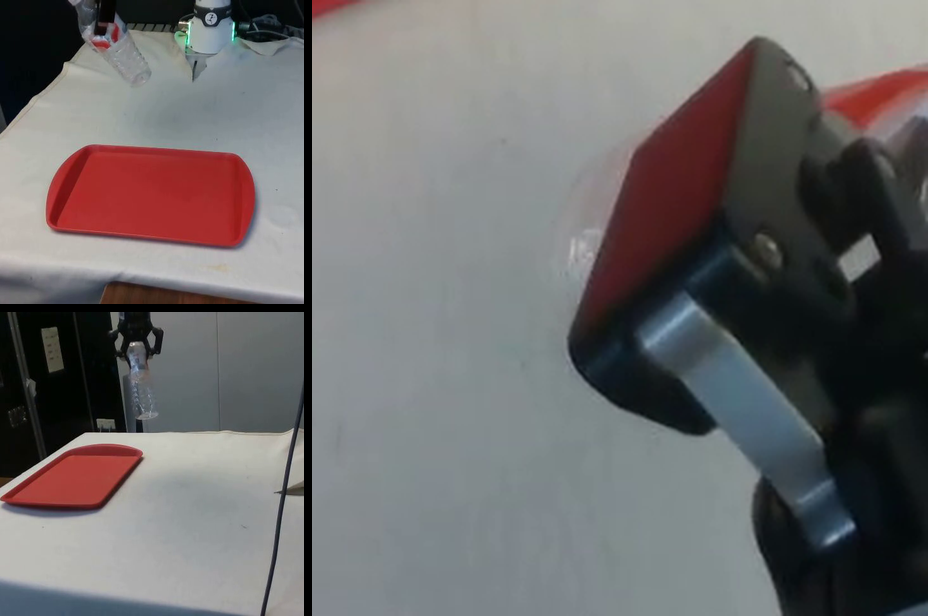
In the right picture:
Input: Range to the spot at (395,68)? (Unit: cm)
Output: 50.7 centimeters
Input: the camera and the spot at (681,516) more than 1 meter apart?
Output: No
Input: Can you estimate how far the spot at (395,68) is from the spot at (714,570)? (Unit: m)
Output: 0.263 meters
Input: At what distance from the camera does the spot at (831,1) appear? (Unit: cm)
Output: 49.9 centimeters
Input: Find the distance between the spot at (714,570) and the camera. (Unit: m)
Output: 0.617 meters
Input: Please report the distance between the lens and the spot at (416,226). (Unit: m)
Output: 0.535 meters
